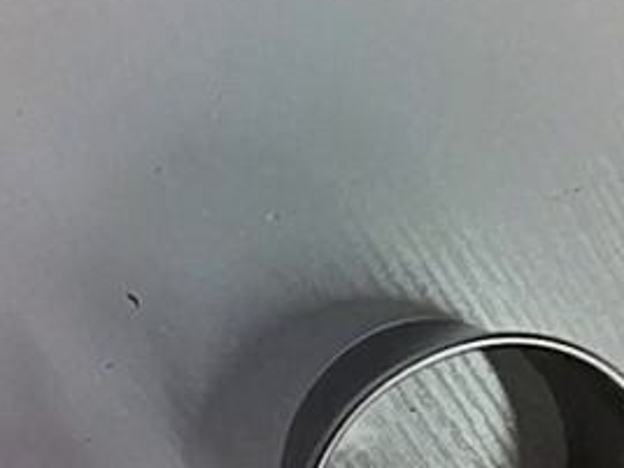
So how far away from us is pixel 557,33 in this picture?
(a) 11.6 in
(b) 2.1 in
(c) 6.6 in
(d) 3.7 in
(c)

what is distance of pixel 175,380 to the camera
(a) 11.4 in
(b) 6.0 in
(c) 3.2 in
(b)

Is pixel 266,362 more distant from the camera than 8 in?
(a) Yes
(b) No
(b)

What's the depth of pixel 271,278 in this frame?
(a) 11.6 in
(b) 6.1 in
(b)

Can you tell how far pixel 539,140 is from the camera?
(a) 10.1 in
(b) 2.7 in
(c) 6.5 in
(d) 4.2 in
(c)

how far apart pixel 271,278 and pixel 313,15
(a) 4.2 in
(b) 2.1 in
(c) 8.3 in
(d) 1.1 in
(b)

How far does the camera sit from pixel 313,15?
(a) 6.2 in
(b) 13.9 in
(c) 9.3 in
(a)

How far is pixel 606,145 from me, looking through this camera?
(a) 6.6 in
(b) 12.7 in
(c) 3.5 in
(a)

